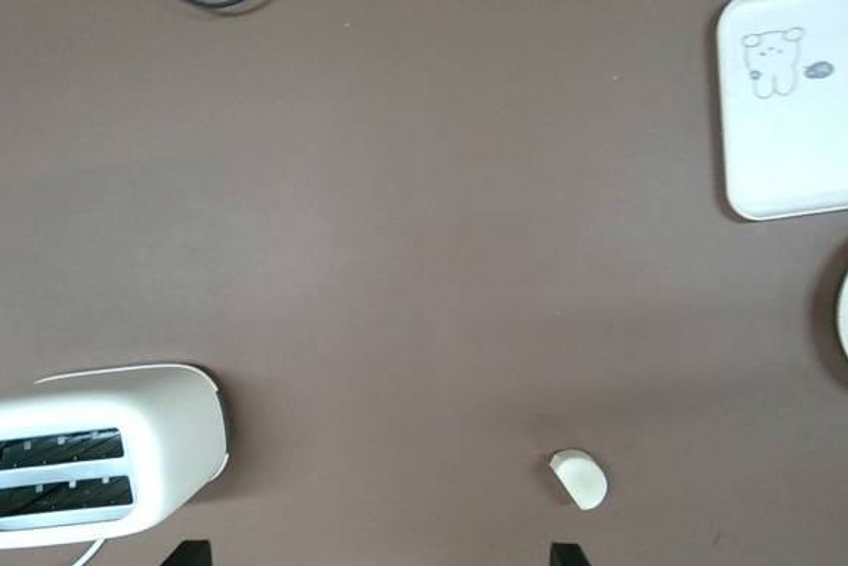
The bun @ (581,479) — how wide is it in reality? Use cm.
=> 4.5 cm.
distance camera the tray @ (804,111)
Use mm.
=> 576 mm.
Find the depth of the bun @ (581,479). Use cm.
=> 60.1 cm.
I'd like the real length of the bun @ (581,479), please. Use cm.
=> 6.5 cm.
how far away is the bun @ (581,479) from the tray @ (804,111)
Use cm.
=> 43.8 cm.
